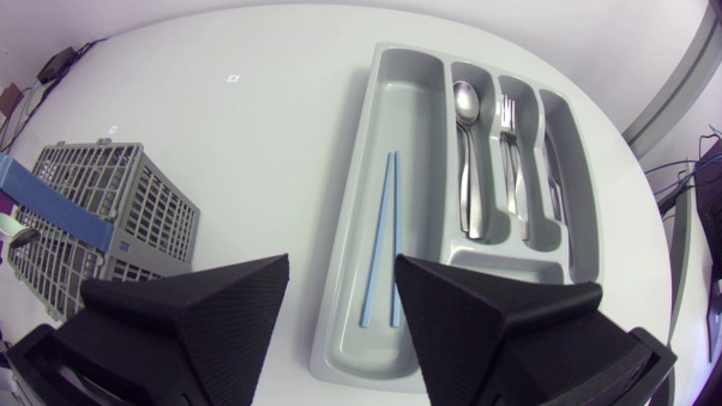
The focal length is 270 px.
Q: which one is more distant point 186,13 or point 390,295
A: point 186,13
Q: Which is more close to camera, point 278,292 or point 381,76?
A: point 278,292
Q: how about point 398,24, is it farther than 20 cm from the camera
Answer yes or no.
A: yes
